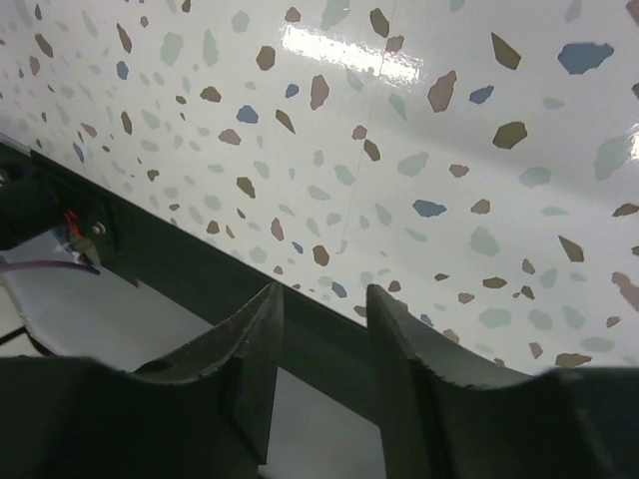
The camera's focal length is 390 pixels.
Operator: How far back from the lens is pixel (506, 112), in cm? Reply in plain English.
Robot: Pixel (506, 112) is at a depth of 18.6 cm.
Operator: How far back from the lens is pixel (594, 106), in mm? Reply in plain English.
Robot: The range from the camera to pixel (594, 106) is 167 mm.
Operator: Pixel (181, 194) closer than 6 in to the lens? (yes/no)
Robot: No.
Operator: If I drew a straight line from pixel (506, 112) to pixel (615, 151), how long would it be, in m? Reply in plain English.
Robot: The straight-line distance between pixel (506, 112) and pixel (615, 151) is 0.050 m.
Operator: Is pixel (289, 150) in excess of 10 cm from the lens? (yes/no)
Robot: Yes.
